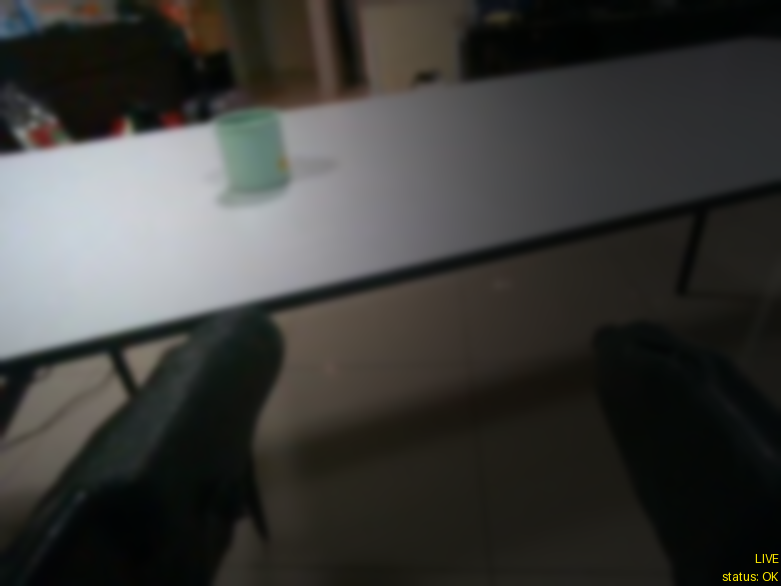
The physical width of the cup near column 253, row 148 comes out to 0.064 m.
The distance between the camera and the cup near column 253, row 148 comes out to 0.501 m.
